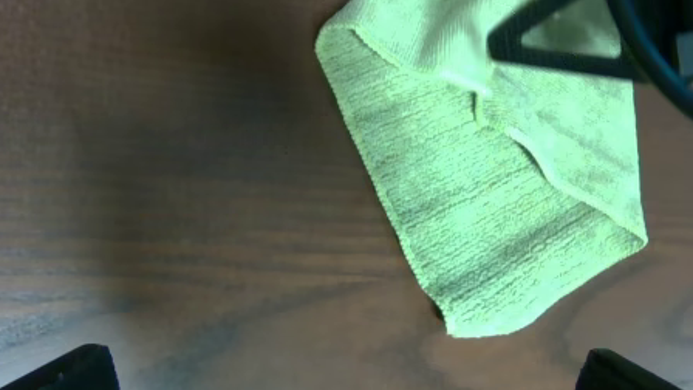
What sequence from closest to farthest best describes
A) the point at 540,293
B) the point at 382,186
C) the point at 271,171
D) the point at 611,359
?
the point at 611,359, the point at 271,171, the point at 382,186, the point at 540,293

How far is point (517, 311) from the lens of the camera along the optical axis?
0.277 meters

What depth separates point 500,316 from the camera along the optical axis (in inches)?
10.66

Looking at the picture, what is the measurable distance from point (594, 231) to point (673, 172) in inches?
3.69

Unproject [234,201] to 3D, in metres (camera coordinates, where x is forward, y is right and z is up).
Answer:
(0.225, -0.050, -0.003)

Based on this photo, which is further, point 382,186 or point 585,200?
point 585,200

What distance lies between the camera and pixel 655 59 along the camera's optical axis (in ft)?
0.618

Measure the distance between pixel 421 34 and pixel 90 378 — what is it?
0.734ft

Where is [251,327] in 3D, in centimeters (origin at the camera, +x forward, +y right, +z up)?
(22.2, -4.2, -5.9)

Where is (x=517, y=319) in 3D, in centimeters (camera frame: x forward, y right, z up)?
(27.6, 9.4, -6.8)

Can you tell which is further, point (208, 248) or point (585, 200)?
point (585, 200)

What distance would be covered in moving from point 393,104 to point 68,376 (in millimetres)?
209

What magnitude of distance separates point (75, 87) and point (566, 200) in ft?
0.865

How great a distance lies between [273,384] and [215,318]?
0.130 ft

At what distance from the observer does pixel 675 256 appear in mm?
335

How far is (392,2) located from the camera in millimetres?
256

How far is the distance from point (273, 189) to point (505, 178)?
5.24 inches

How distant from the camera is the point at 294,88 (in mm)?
243

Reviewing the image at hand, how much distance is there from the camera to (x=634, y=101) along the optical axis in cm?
33.6

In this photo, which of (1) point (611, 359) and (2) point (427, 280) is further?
(2) point (427, 280)

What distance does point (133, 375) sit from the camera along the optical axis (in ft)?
0.661

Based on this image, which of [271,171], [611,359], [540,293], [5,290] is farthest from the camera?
[540,293]

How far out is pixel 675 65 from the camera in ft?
0.620
